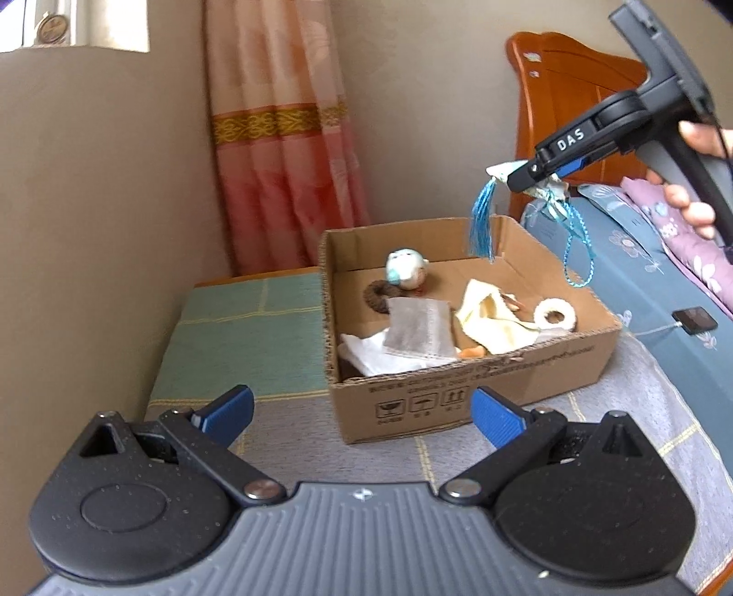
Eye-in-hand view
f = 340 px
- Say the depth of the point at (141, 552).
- About 3.6 cm.
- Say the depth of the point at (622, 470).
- About 5.4 cm.
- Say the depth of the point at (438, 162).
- About 111.6 cm.
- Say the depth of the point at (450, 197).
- About 120.2 cm.
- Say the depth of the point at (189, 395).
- About 30.1 cm.
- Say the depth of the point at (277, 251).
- About 75.6 cm.
